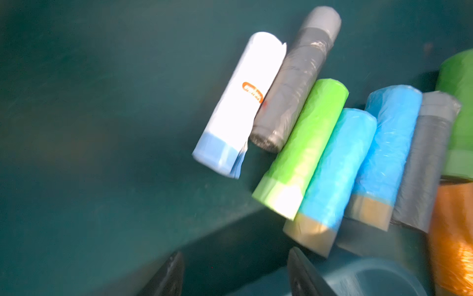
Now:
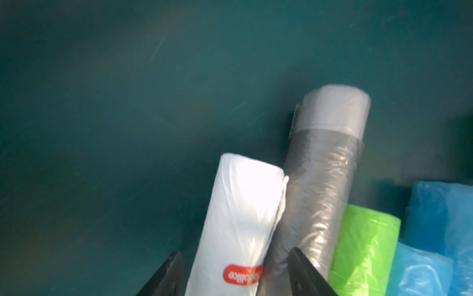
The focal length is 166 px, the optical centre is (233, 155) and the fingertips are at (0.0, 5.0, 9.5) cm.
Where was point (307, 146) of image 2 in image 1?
[301, 37]
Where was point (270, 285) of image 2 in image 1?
[264, 111]
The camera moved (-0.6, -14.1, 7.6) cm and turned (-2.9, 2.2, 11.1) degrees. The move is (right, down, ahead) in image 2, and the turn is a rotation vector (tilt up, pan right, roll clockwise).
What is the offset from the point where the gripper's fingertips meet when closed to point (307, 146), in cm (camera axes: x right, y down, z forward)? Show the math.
Same point in image 1: (301, 37)
Lens distortion: small, but non-square pixels can throw off triangulation
Estimated depth ≈ 10.9 cm
Right of the camera = (x − centre x) × depth / focal length = (307 − 233) × 10.9 / 166 = 4.9 cm
Down from the camera = (y − centre y) × depth / focal length = (146 − 155) × 10.9 / 166 = -0.6 cm
Offset = (right, down, depth) − fingertips = (4.9, -0.6, 10.9) − (0.0, 5.0, 9.5) = (4.9, -5.6, 1.4) cm
Between the fingers? no
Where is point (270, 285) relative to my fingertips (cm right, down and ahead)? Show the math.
Same point in image 1: (264, 111)
Lens distortion: small
With the camera's turn undone = (264, 111) rotated by (2.9, -2.2, -11.1) degrees = (248, 98)
Disparity in y = 98 − 285 = -187 px
Pixels from centre = 98 − 155 = -57 px
Depth = (focal length × move down − pixels from centre × move ahead) / disparity = (166 × (-14.1) − (-57) × 7.6) / (-187) = (-2340.6 − (-433.2)) / (-187) = -1907.4 / (-187) = 10.2 cm
Right of the camera ≈ 2.2 cm
Down from the camera ≈ 7.5 cm
Offset = (right, down, depth) − fingertips = (2.2, 7.5, 10.2) − (0.0, 5.0, 9.5) = (2.2, 2.5, 0.7) cm
Between the fingers? no
